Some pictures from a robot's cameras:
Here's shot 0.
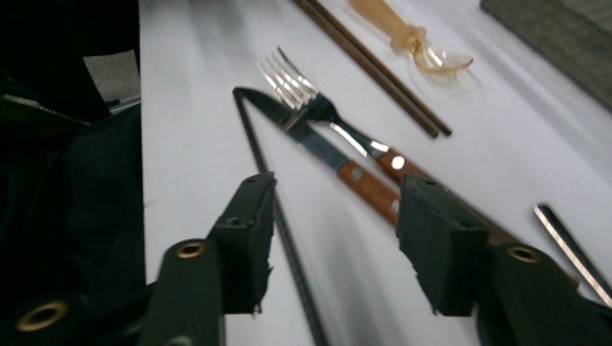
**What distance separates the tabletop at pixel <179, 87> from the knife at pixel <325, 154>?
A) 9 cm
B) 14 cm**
B

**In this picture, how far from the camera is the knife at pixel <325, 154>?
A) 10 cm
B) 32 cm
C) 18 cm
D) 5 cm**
C

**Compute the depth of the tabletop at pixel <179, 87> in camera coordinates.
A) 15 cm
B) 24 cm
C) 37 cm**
B

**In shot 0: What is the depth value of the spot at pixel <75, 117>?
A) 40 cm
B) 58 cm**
A

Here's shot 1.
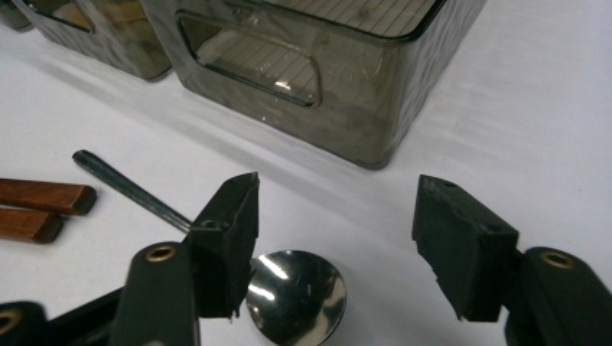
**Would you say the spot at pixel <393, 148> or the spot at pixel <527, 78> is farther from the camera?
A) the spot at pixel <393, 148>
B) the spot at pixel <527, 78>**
B

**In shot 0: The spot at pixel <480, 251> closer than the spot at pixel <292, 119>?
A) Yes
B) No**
A

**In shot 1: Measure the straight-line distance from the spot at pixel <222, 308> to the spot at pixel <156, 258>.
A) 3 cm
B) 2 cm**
B

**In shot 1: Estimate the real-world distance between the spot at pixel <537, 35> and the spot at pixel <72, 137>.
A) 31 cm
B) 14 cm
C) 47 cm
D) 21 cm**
A

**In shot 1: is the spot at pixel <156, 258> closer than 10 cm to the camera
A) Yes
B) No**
A

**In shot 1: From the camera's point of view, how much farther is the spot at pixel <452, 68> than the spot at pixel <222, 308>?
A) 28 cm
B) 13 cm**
B

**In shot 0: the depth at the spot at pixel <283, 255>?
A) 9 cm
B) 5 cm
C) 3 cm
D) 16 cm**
D

